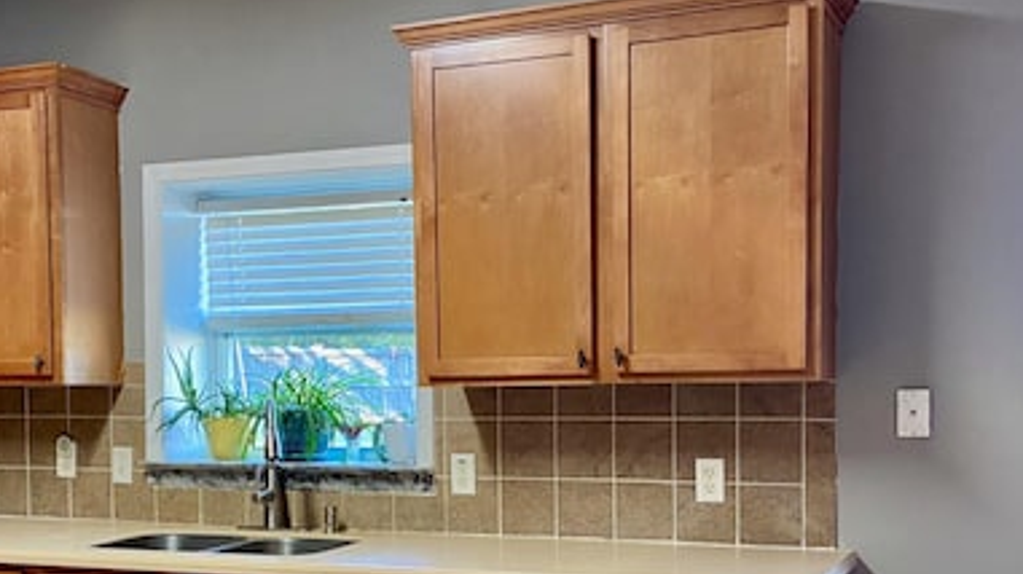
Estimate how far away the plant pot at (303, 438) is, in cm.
400.8
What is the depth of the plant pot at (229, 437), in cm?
405.9
